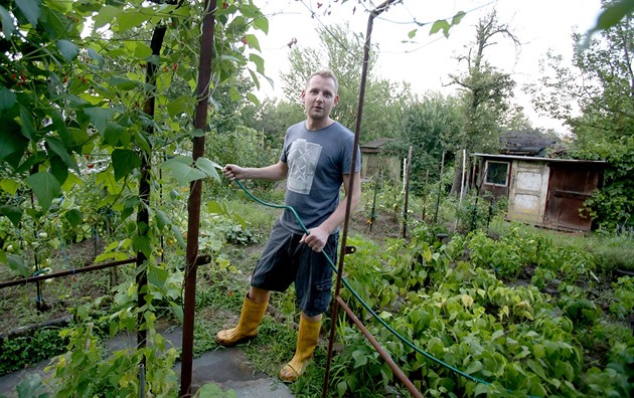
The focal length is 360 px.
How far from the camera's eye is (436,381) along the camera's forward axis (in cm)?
182

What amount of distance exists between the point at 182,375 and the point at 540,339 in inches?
73.3

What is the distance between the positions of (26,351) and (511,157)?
12.6 m

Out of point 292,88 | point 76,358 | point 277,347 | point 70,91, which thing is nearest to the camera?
point 70,91

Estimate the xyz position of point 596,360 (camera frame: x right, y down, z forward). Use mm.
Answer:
(1197, 692, 1524)

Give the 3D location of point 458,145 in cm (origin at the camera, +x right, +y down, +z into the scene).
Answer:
(607, -231, 1526)

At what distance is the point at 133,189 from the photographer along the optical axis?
4.71 ft

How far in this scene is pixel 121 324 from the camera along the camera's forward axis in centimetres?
133

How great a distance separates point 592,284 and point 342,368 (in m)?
3.48

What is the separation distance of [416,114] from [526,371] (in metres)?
16.6

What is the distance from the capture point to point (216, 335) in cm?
251

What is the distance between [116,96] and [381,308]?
2414mm

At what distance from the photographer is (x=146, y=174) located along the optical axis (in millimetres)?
1273

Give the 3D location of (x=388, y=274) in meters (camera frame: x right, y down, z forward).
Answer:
(0.65, 0.68, 3.20)

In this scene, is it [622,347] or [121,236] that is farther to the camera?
[121,236]

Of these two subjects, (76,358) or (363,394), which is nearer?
(76,358)

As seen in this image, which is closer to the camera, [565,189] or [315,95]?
[315,95]

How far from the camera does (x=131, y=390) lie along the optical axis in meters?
1.29

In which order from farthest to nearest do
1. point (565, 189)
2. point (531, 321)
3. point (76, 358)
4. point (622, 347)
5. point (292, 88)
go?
point (292, 88), point (565, 189), point (531, 321), point (76, 358), point (622, 347)

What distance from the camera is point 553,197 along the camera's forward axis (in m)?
10.6

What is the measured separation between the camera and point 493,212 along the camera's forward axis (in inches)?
299

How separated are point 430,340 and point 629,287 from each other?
7.98 ft

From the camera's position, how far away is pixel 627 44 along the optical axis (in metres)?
0.55
